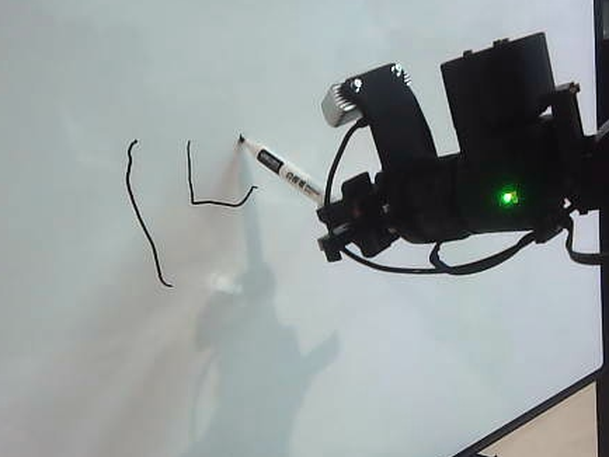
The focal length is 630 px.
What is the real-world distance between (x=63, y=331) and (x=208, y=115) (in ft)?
0.74

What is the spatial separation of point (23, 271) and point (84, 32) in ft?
0.64

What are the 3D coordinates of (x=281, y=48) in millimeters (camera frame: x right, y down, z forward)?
(-22, -169, 609)

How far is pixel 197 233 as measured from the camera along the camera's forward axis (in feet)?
1.92

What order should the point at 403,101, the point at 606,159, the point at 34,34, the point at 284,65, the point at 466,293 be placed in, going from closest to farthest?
1. the point at 606,159
2. the point at 403,101
3. the point at 34,34
4. the point at 284,65
5. the point at 466,293

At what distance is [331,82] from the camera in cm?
64.2

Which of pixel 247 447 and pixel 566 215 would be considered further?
pixel 247 447

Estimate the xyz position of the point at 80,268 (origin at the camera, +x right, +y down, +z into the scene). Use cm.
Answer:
(-18.7, 3.4, 53.6)

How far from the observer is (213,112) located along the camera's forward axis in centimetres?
58.0

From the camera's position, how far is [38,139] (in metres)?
0.51

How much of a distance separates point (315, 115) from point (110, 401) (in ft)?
1.09

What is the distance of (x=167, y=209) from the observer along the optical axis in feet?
1.87

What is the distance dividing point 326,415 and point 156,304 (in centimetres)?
24.0

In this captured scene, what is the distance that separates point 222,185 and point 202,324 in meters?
0.13

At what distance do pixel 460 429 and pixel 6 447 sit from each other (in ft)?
1.77

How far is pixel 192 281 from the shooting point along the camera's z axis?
59.0 centimetres

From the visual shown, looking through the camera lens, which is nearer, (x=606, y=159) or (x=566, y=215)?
(x=606, y=159)

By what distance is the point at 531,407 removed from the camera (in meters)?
0.89

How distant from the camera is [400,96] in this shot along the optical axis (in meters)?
0.46

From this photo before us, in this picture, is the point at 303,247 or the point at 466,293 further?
the point at 466,293

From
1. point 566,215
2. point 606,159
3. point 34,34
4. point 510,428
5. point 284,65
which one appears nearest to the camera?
point 606,159

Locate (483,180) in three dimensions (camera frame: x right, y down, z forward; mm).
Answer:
(108, -29, 385)

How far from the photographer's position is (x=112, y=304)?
1.818 ft
